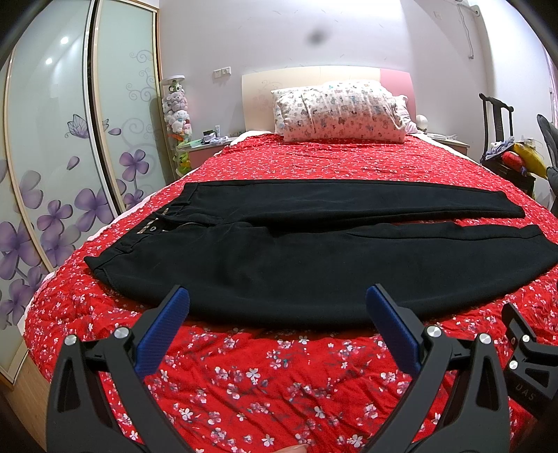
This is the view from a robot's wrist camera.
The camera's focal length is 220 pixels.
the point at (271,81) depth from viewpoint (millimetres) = 1510
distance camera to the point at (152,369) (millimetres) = 62
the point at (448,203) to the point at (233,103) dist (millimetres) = 1909
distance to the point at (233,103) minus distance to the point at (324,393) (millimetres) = 1591
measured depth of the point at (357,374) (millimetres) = 125
